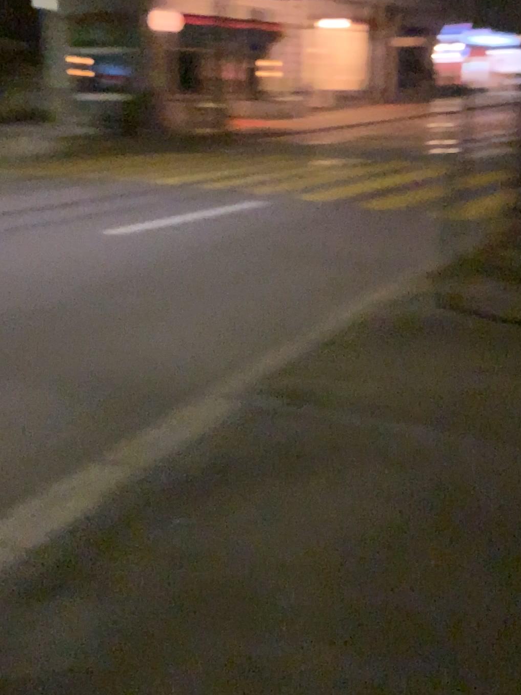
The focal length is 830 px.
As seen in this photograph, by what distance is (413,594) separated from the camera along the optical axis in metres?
2.67

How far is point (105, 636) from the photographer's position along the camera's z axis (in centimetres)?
249

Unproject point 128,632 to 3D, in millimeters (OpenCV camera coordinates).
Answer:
(-394, 849, 2505)

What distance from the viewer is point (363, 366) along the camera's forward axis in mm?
4709

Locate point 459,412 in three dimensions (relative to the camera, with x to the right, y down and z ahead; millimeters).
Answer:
(964, 316, 4087)

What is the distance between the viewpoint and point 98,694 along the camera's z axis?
2259 millimetres

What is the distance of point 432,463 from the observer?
3569 mm

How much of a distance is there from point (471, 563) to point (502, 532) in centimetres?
26

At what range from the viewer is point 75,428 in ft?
13.7

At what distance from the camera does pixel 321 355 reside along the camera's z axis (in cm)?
491

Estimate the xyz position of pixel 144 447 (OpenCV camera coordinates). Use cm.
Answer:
(-54, 47, 387)

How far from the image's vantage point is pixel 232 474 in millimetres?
3509

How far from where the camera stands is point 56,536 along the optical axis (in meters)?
3.03

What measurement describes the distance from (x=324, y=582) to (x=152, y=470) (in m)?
1.12
